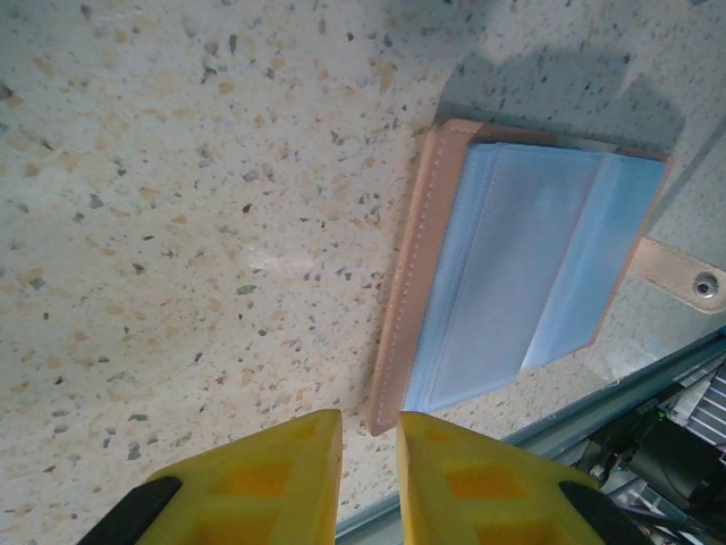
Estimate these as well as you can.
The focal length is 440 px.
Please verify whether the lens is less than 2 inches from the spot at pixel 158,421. no
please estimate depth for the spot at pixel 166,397 Roughly 4.1 inches from the viewpoint.
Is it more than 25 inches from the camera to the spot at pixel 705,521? no
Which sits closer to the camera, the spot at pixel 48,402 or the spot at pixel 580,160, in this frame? That would be the spot at pixel 48,402.
